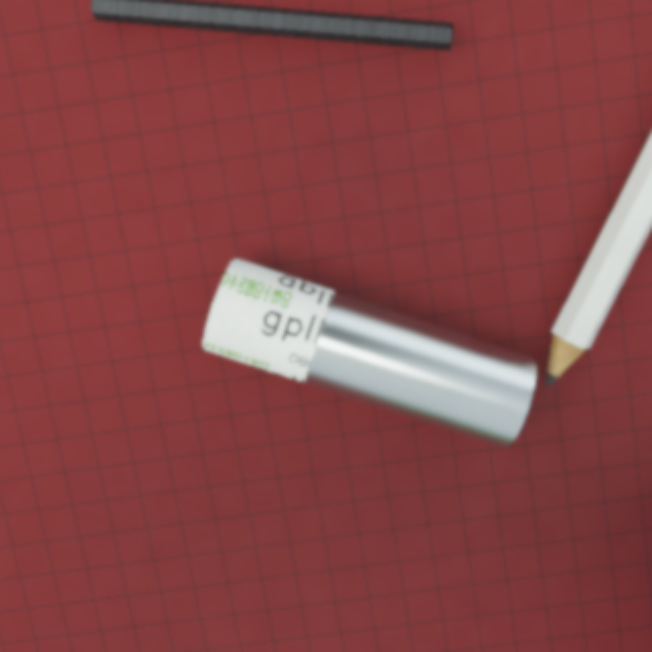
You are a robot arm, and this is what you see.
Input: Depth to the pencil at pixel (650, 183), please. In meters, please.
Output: It's about 0.177 m away.
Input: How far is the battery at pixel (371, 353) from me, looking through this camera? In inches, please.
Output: About 7.0 in from the camera.
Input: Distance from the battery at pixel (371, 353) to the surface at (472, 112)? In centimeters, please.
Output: They're about 5.8 cm apart.
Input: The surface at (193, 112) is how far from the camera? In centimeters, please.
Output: Its depth is about 19.0 cm.
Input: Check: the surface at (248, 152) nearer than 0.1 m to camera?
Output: No
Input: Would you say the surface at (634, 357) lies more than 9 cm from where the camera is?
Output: Yes
